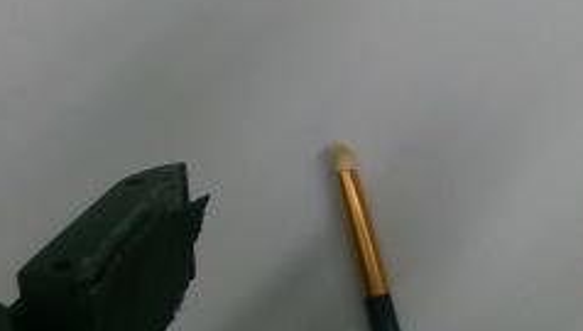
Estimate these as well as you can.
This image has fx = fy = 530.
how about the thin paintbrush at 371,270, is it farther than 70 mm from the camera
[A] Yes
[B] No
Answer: A
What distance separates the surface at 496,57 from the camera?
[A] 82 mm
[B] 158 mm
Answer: B
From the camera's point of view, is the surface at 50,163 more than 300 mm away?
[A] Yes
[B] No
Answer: B
